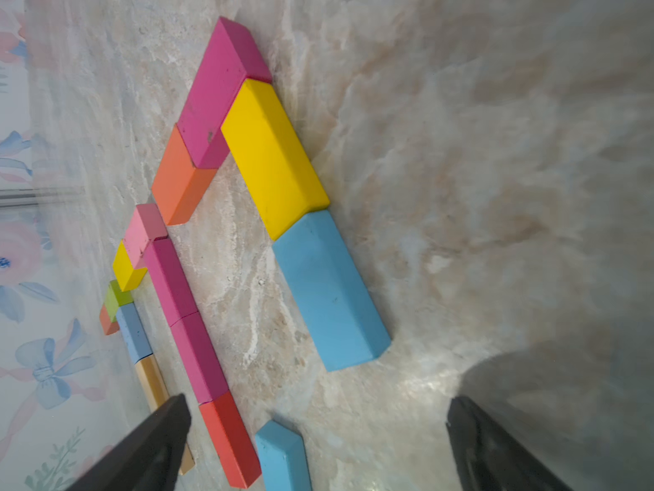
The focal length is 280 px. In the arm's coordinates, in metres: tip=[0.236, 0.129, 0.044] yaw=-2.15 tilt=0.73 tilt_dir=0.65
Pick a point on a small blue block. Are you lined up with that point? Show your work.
Small blue block: at (280, 446)
Spot straight below the gripper: (377, 362)
Error right in the picture ≈ -0.052 m
Error up in the picture ≈ -0.068 m
Picture right, in the arm's axes = (cos(yaw), sin(yaw)) = (cos(-2.15), sin(-2.15)) = (-0.547, -0.837)
Picture up, in the arm's axes = (-sin(yaw), cos(yaw)) = (0.837, -0.547)
Move = error right × picture right + error up × picture up = -0.052 × (-0.547, -0.837) + (-0.068) × (0.837, -0.547) = (-0.028, 0.081) m
New position = tip + move = (0.236, 0.129) + (-0.028, 0.081) = (0.208, 0.210) m
Length of the move = √((-0.028)² + 0.081²) = 0.086 m
Lined up (within 0.02 m)? 0.086 ≥ 0.02, so no
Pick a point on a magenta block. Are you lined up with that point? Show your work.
Magenta block: at (233, 61)
Spot straight below the gripper: (377, 362)
Error right in the picture ≈ -0.066 m
Error up in the picture ≈ 0.117 m
Picture right, in the arm's axes = (cos(yaw), sin(yaw)) = (cos(-2.15), sin(-2.15)) = (-0.547, -0.837)
Picture up, in the arm's axes = (-sin(yaw), cos(yaw)) = (0.837, -0.547)
Move = error right × picture right + error up × picture up = -0.066 × (-0.547, -0.837) + 0.117 × (0.837, -0.547) = (0.134, -0.009) m
New position = tip + move = (0.236, 0.129) + (0.134, -0.009) = (0.370, 0.120) m
Length of the move = √(0.134² + (-0.009)²) = 0.134 m
Lined up (within 0.02 m)? 0.134 ≥ 0.02, so no
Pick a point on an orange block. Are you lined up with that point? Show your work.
Orange block: at (182, 182)
Spot straight below the gripper: (377, 362)
Error right in the picture ≈ -0.125 m
Error up in the picture ≈ 0.069 m
Picture right, in the arm's axes = (cos(yaw), sin(yaw)) = (cos(-2.15), sin(-2.15)) = (-0.547, -0.837)
Picture up, in the arm's axes = (-sin(yaw), cos(yaw)) = (0.837, -0.547)
Move = error right × picture right + error up × picture up = -0.125 × (-0.547, -0.837) + 0.069 × (0.837, -0.547) = (0.126, 0.067) m
New position = tip + move = (0.236, 0.129) + (0.126, 0.067) = (0.362, 0.196) m
Length of the move = √(0.126² + 0.067²) = 0.143 m
Lined up (within 0.02 m)? 0.143 ≥ 0.02, so no
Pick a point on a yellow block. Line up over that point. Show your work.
Yellow block: at (283, 183)
Spot straight below the gripper: (377, 362)
Error right in the picture ≈ -0.040 m
Error up in the picture ≈ 0.070 m
Picture right, in the arm's axes = (cos(yaw), sin(yaw)) = (cos(-2.15), sin(-2.15)) = (-0.547, -0.837)
Picture up, in the arm's axes = (-sin(yaw), cos(yaw)) = (0.837, -0.547)
Move = error right × picture right + error up × picture up = -0.040 × (-0.547, -0.837) + 0.070 × (0.837, -0.547) = (0.080, -0.005) m
New position = tip + move = (0.236, 0.129) + (0.080, -0.005) = (0.316, 0.124) m
Length of the move = √(0.080² + (-0.005)²) = 0.080 m
Lined up before moving (within 0.02 m)? 0.080 ≥ 0.02, so no
